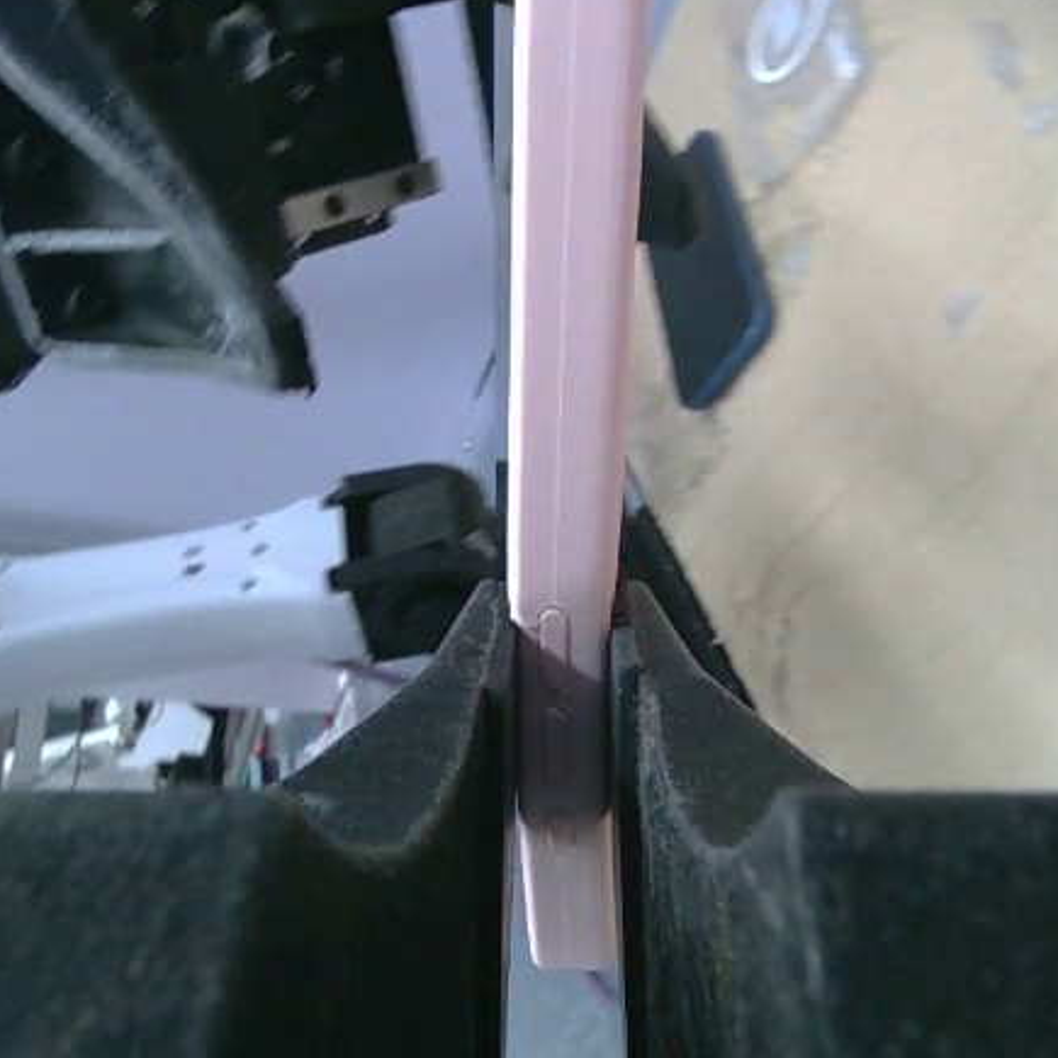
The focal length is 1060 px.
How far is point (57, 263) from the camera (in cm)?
21.2
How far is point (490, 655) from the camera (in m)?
0.112
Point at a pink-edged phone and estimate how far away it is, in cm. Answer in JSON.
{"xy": [560, 533], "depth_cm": 11.7}
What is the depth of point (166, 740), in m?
1.708
